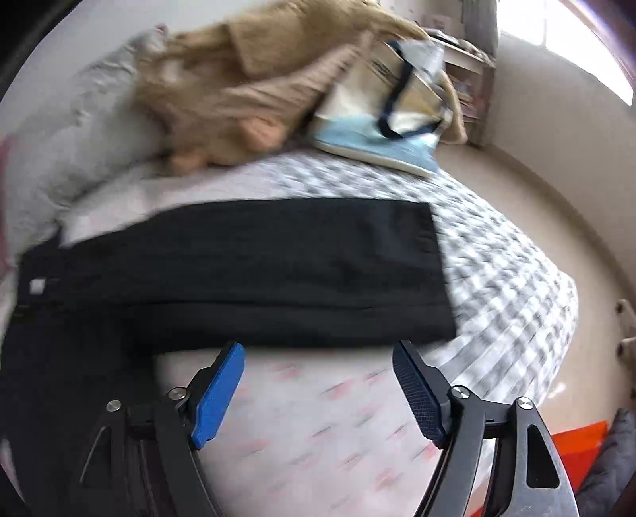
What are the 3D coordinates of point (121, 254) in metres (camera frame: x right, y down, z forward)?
(-0.273, -0.023, 0.260)

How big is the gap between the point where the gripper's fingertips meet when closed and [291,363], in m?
0.072

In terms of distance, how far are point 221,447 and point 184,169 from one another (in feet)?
1.421

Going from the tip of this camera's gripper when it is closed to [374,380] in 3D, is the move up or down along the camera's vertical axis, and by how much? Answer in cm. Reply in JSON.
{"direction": "down", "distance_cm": 4.9}

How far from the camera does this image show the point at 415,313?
0.633ft

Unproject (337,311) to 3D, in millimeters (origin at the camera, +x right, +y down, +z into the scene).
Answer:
(16, 33, 197)

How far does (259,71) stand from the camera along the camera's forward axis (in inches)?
15.78

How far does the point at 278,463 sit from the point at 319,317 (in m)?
0.122

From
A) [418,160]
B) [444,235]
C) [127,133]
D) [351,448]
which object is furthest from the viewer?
[127,133]

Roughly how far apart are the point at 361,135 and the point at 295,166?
135 millimetres

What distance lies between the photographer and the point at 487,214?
302mm

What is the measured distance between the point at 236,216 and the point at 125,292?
16.3cm

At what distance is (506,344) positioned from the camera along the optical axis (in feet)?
0.579

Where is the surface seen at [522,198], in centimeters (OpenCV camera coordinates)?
(115.5, -40.8, 97.4)

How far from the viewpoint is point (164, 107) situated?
0.429 meters

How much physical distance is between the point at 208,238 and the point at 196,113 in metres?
0.278

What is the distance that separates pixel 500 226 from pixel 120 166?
910mm

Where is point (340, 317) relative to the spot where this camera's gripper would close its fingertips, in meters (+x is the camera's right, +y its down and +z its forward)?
(0.017, 0.001, 0.064)

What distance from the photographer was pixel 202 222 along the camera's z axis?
26.9 centimetres

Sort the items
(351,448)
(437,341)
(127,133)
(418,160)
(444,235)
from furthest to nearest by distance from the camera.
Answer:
(127,133) > (418,160) > (444,235) > (437,341) > (351,448)

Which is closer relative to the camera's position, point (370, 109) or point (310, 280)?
point (310, 280)

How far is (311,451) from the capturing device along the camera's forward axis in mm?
145

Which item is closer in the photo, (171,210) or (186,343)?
(186,343)

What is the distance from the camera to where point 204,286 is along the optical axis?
0.214 metres

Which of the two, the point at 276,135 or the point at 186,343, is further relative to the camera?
the point at 276,135

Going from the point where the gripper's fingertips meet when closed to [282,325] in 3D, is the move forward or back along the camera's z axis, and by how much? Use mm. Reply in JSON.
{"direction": "forward", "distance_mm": 61}

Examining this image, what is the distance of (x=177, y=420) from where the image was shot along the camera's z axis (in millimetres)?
54
